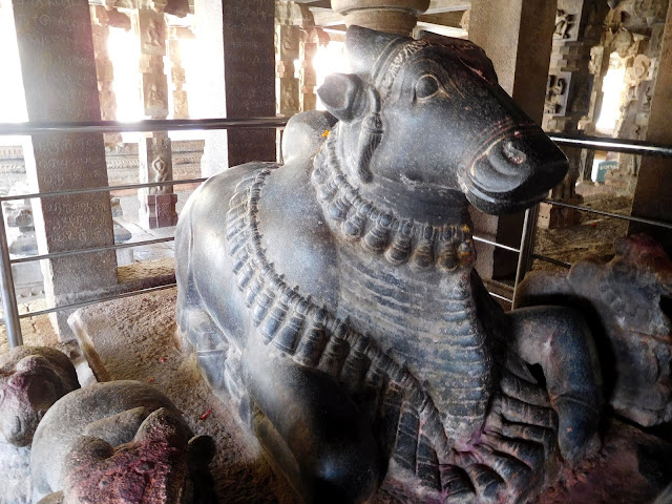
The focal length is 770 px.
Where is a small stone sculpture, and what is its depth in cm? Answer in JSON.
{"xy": [622, 321], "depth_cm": 176.7}
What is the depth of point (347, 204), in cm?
153.2
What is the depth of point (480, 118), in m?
1.40
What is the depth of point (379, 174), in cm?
149.9
